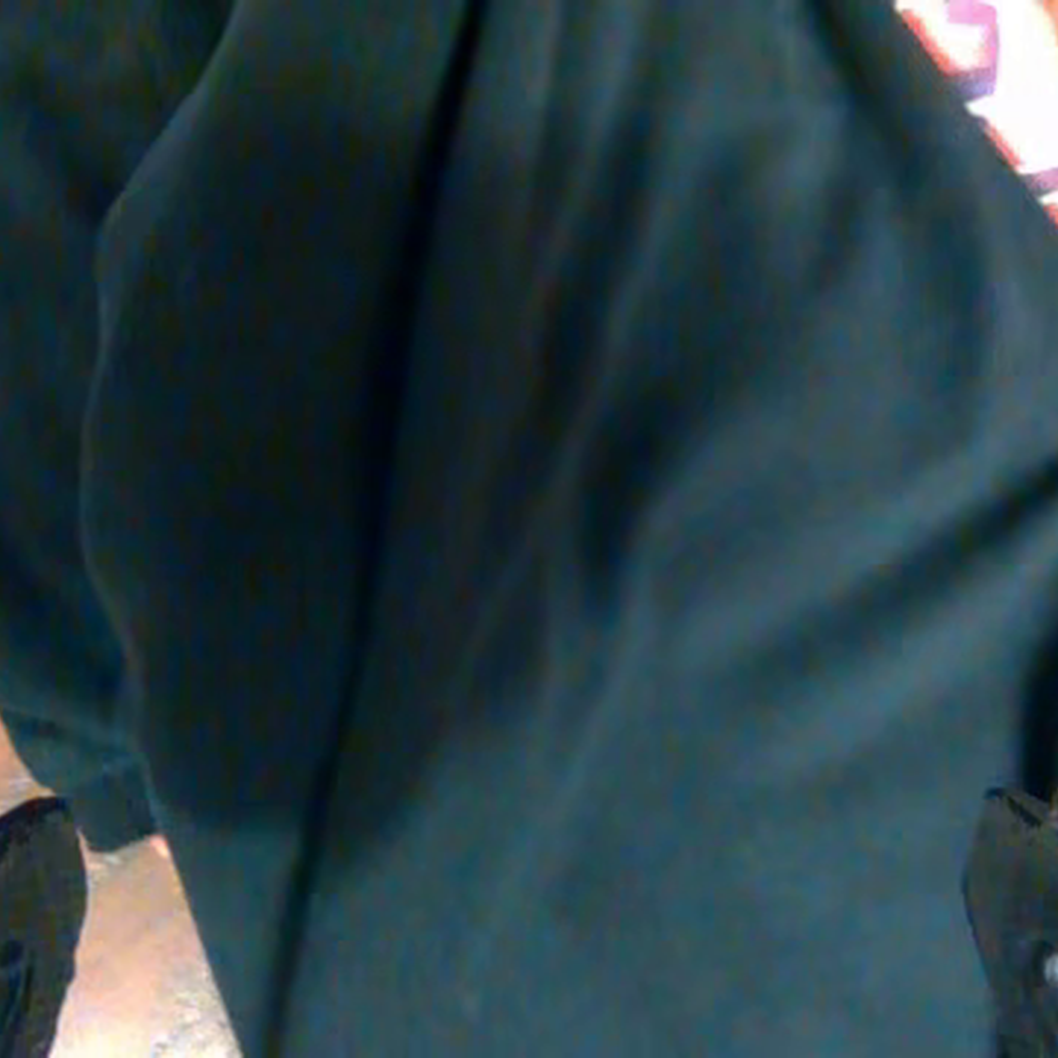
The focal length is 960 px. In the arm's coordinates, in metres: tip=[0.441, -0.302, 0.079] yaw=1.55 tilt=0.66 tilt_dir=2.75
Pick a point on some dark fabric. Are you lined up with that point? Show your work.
Dark fabric: at (562, 512)
Where the gripper would land if lowered straight down: (400, 800)
Offset right in the image ≈ 0.027 m
Offset up in the image ≈ 0.052 m
Image right, in the arm's axes = (cos(yaw), sin(yaw)) = (cos(1.55), sin(1.55)) = (0.021, 1.000)
Image up, in the arm's axes = (-sin(yaw), cos(yaw)) = (-1.000, 0.021)
Move = offset right · image right + offset up · image up = 0.027 · (0.021, 1.000) + 0.052 · (-1.000, 0.021) = (-0.051, 0.028) m
Goal = tip + move = (0.441, -0.302) + (-0.051, 0.028) = (0.390, -0.274) m
Length of the move = √((-0.051)² + 0.028²) = 0.058 m
Lined up (within 0.02 m)? 0.058 ≥ 0.02, so no
